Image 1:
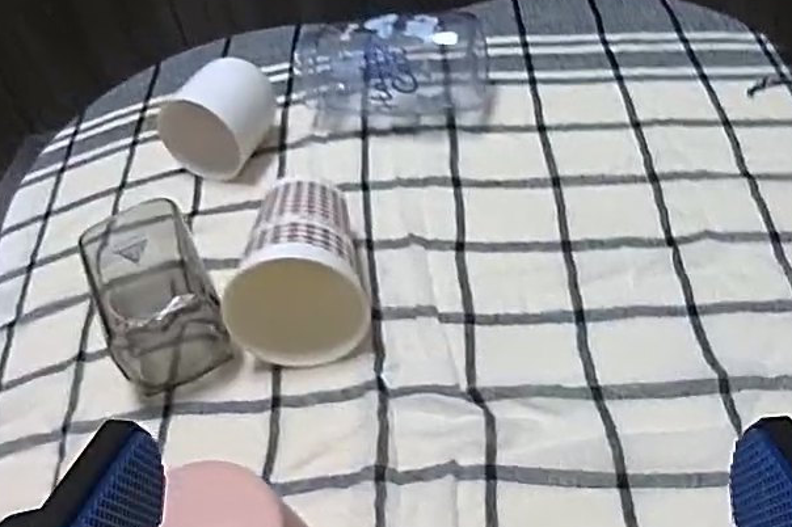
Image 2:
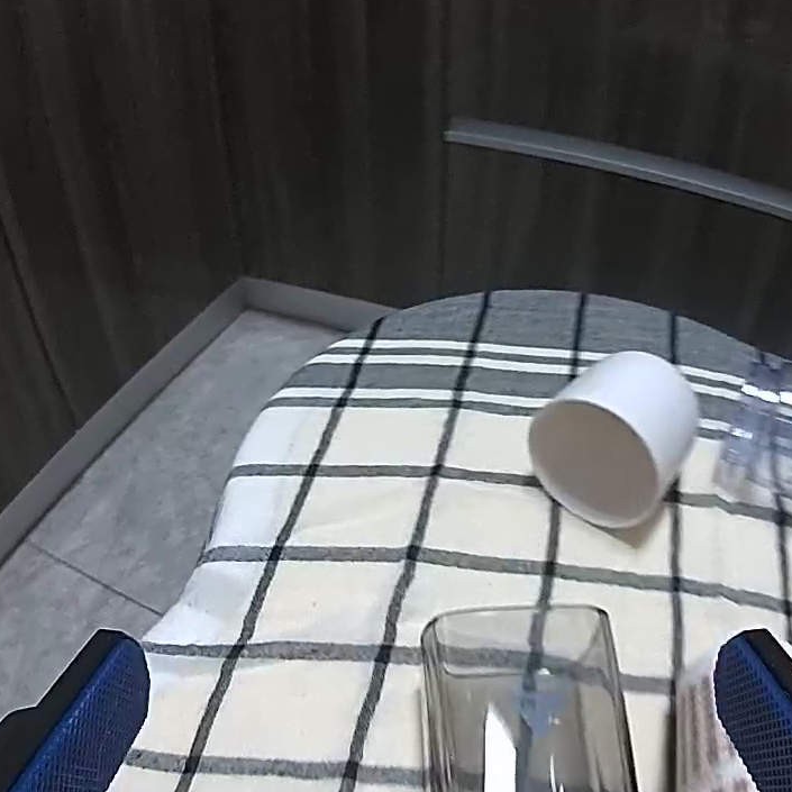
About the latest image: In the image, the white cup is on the right.
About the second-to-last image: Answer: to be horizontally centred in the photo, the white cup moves right.
